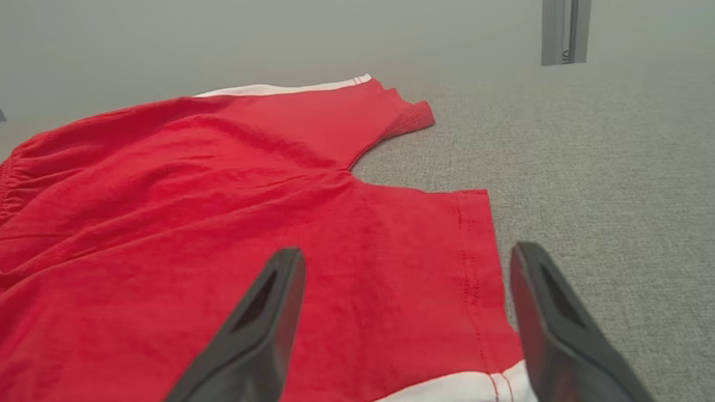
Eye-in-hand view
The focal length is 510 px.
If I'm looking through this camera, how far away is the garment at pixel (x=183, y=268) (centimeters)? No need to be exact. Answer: 28 centimeters
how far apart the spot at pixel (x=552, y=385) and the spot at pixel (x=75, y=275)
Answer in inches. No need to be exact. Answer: 10 inches
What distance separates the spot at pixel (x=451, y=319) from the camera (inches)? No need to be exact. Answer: 8 inches
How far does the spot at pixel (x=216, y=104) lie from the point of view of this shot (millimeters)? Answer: 441 millimeters
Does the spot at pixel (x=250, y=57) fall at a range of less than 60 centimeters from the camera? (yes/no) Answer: no
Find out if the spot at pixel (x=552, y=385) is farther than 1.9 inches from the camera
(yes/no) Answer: yes
